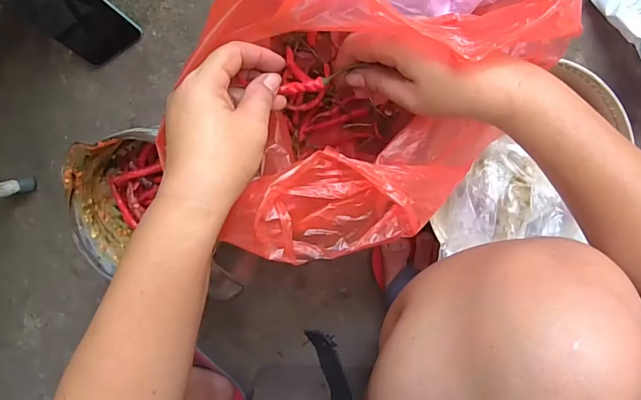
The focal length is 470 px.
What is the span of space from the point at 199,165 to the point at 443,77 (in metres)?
0.154

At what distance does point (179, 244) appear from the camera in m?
0.250

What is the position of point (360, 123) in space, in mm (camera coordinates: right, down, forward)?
(42, -81, 490)

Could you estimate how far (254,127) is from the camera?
0.906 ft

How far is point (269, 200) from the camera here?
0.993 feet

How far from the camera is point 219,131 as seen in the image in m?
0.260

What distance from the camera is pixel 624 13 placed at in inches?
15.12

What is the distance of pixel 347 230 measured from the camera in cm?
34.2

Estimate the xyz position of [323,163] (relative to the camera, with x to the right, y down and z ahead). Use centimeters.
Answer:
(0.2, -2.5, 31.2)

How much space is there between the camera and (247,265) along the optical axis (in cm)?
39.0

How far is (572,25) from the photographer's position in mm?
257

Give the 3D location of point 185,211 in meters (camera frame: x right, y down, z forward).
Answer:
(-0.075, 0.006, 0.252)

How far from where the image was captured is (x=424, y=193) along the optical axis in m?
0.326
